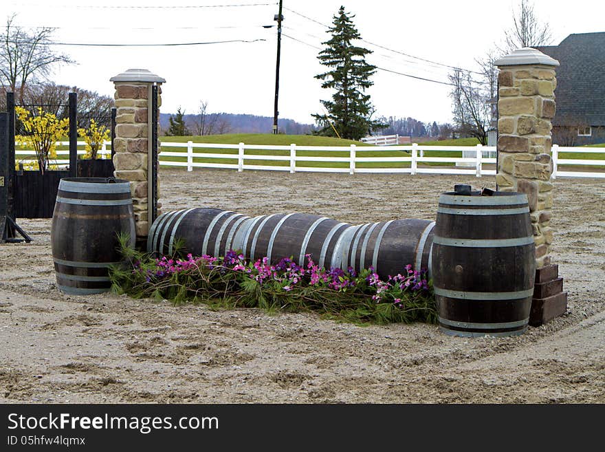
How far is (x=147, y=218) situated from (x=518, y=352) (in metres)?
4.03

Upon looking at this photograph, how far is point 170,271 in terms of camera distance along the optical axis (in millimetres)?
7090

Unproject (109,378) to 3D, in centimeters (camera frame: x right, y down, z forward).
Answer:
(-117, 92, 459)

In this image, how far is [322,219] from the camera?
23.2ft

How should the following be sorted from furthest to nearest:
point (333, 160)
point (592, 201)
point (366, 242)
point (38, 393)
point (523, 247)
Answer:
point (333, 160)
point (592, 201)
point (366, 242)
point (523, 247)
point (38, 393)

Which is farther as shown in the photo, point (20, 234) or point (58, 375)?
point (20, 234)

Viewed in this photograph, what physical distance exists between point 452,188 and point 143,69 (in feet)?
41.6

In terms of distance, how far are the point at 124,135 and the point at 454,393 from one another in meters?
4.63

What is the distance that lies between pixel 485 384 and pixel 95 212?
4.07 metres

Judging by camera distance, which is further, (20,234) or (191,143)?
(191,143)

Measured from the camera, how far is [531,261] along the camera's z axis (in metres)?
5.65

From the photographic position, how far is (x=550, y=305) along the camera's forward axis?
618cm

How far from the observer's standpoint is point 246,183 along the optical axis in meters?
21.4

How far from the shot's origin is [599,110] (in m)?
38.1

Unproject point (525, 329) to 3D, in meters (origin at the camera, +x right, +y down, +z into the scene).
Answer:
(1.72, 0.80, 5.83)

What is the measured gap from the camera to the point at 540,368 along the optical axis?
4914mm

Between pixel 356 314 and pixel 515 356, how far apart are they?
1.46 metres

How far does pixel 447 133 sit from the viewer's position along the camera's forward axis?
58000 mm

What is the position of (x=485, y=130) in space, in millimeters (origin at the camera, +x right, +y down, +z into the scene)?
(9973, -5202, 41062)

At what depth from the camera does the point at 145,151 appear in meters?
7.66

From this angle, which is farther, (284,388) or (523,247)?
(523,247)

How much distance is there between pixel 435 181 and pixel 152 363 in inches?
694

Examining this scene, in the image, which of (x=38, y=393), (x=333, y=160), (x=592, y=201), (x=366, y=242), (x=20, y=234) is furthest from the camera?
(x=333, y=160)
